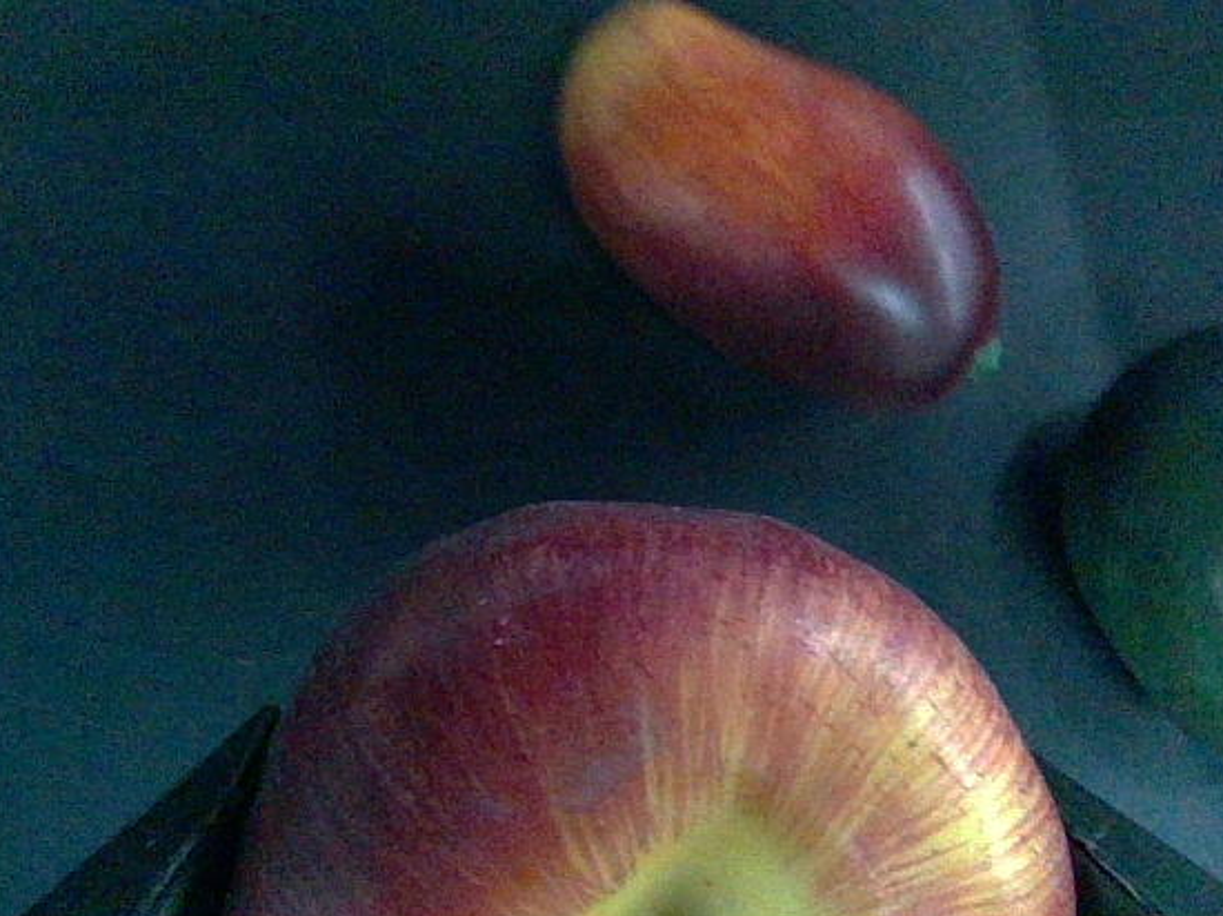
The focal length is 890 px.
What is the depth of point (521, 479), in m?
0.220
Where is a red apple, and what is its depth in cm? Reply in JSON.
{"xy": [648, 779], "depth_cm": 6.2}
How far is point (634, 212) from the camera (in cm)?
19.5
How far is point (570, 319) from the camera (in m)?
0.225
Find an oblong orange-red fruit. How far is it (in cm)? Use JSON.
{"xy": [781, 201], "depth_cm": 17.7}
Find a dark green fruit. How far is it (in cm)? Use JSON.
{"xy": [1170, 534], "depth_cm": 17.6}
